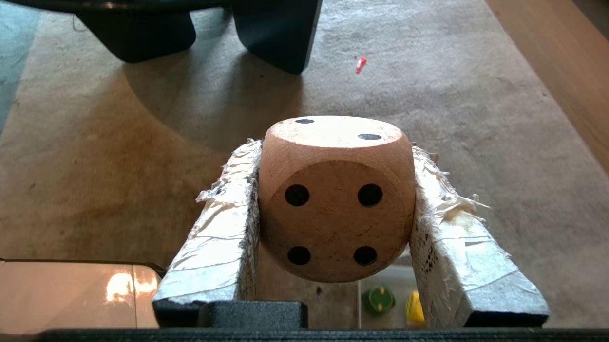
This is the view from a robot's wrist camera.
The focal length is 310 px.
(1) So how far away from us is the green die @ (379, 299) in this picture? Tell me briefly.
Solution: The depth is 23.8 inches.
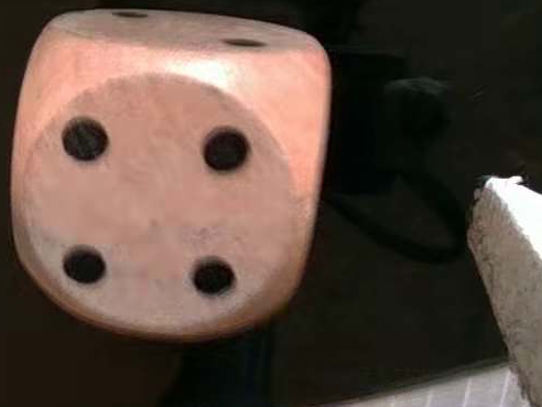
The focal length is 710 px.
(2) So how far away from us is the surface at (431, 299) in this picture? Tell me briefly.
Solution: The depth is 6.8 inches.
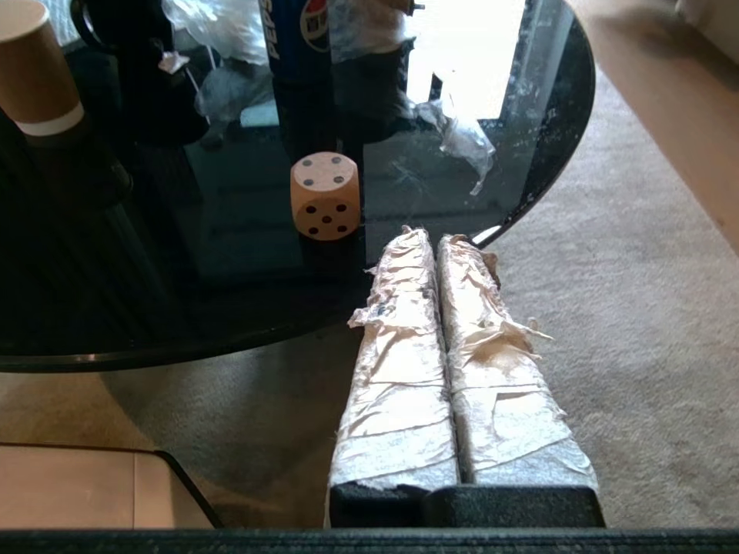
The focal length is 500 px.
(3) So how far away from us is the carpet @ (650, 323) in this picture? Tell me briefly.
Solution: The depth is 33.5 inches.
